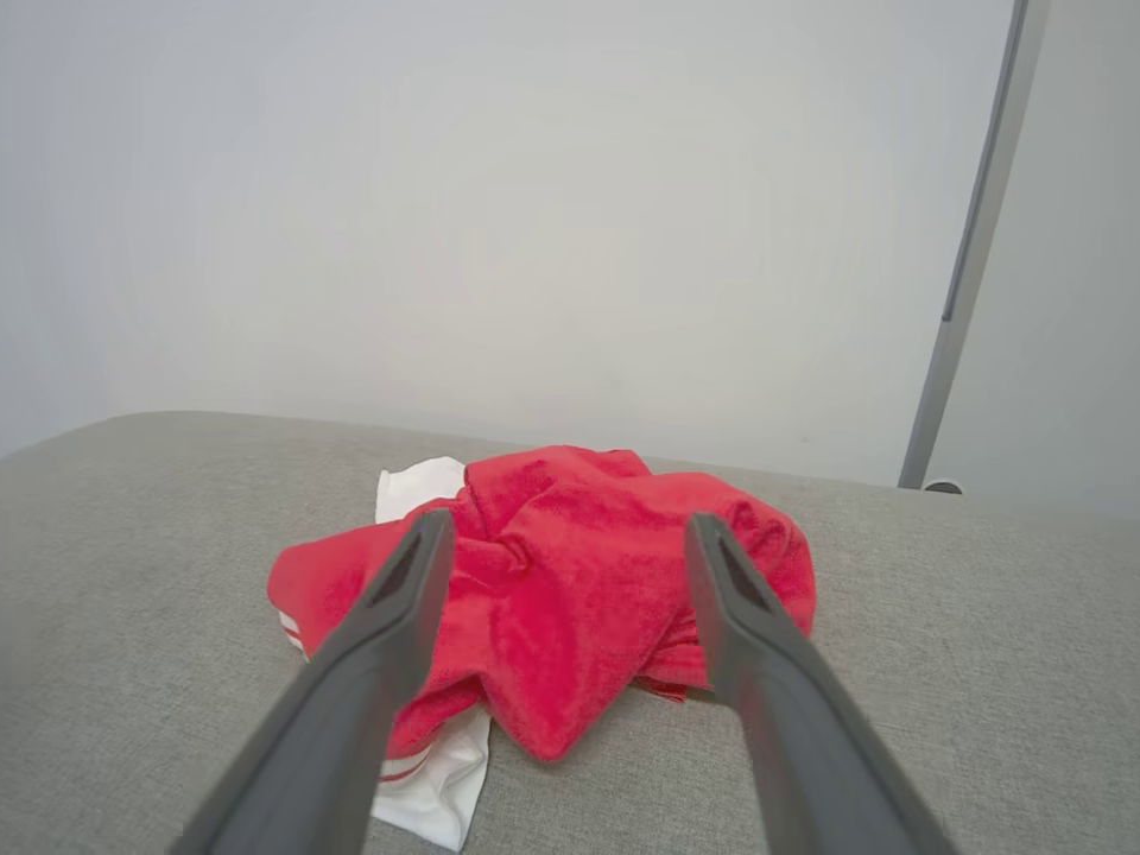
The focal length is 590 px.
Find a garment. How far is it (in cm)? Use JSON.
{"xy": [570, 613], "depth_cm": 22.5}
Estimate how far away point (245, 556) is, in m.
0.357
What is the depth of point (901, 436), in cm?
63.2
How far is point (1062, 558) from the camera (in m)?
0.354
